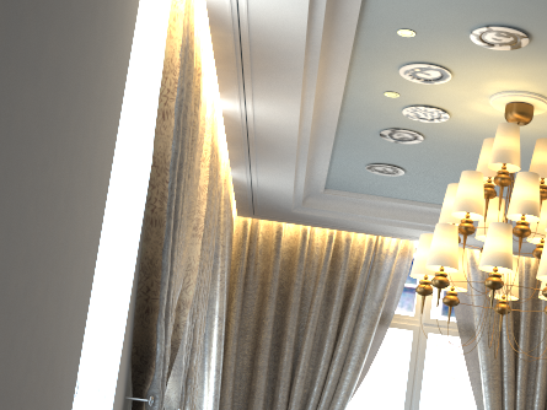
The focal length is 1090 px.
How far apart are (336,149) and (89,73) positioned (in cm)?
630

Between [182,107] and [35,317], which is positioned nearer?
[35,317]

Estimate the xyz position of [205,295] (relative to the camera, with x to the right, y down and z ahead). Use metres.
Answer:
(-0.64, 0.86, 10.37)

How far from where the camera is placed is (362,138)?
10.7 meters

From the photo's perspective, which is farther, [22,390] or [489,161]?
[489,161]

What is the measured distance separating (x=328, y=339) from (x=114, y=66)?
8.24 meters

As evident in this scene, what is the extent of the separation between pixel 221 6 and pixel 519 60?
2.33 m

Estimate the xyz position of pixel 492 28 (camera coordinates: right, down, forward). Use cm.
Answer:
(152, -122, 766)

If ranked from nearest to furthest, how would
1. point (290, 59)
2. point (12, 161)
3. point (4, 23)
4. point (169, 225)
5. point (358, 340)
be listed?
1. point (4, 23)
2. point (12, 161)
3. point (169, 225)
4. point (290, 59)
5. point (358, 340)

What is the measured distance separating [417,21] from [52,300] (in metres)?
3.94

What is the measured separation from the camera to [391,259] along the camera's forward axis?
44.9ft

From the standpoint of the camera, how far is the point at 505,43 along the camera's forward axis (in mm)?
7891

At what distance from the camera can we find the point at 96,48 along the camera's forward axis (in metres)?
5.15

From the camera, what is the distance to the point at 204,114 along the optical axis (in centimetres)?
923

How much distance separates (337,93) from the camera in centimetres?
938

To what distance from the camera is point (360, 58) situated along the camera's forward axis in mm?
8640

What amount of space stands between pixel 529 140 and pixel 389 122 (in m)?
1.29

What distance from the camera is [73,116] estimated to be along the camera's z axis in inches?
190

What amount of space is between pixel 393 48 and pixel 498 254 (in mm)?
1748

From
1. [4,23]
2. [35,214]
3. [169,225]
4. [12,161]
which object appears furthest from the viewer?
[169,225]

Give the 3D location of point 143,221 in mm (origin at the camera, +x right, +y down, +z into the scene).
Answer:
(-861, 115, 7296)

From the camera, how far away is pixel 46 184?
177 inches

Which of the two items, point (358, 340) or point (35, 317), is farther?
point (358, 340)
